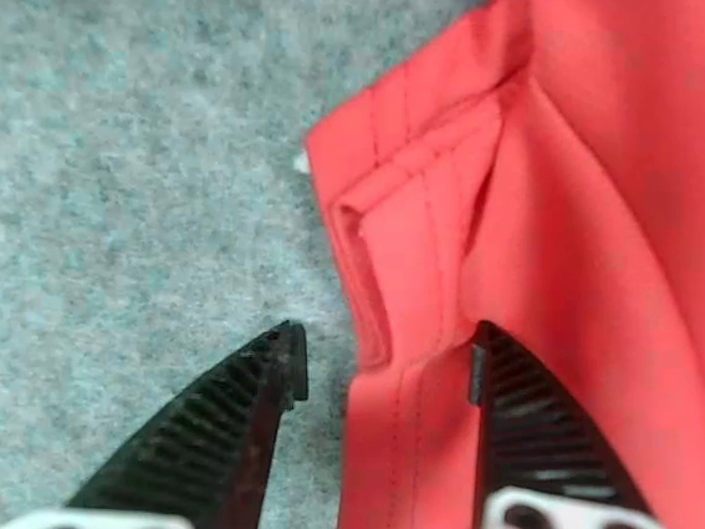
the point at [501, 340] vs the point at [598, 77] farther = the point at [501, 340]
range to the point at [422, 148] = 9.4 cm
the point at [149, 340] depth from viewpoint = 12.4 cm
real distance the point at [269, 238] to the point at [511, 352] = 5.2 cm
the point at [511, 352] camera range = 10.7 cm
